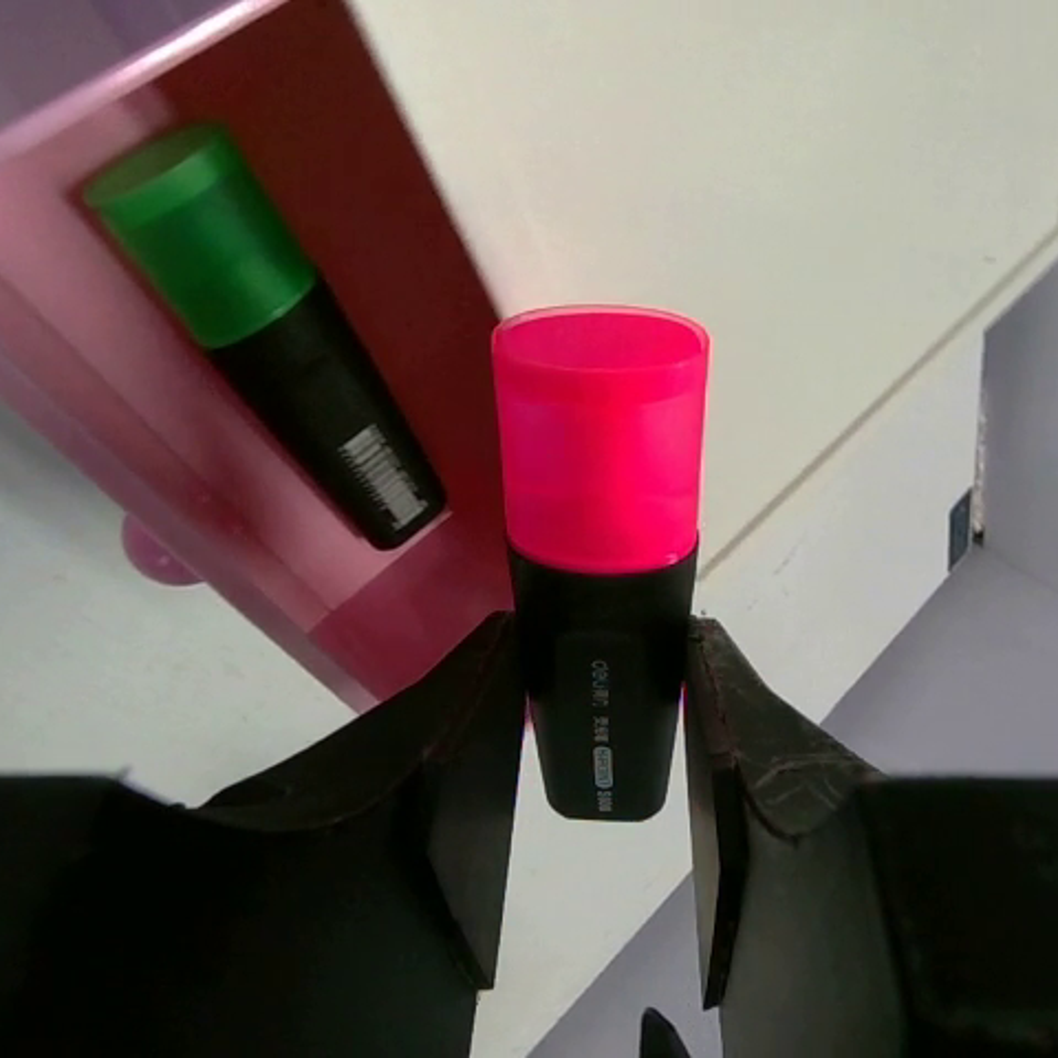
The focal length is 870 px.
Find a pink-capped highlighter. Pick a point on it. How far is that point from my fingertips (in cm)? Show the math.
Where the fingertips would meet: pixel (604, 635), depth: about 14.9 cm
Pink-capped highlighter: pixel (600, 384), depth: about 10.2 cm
Ahead = object depth - fingertip depth = 10.2 - 14.9 = -4.7 cm
Right of the fingertips: about 0.1 cm
Down from the fingertips: about -3.5 cm
Total distance = sqrt(ahead^2 + right^2 + down^2) = sqrt((-4.7)^2 + 0.1^2 + (-3.5)^2) = 5.9 cm
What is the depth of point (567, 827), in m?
0.575
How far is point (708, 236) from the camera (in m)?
0.152
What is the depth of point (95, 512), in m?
0.263
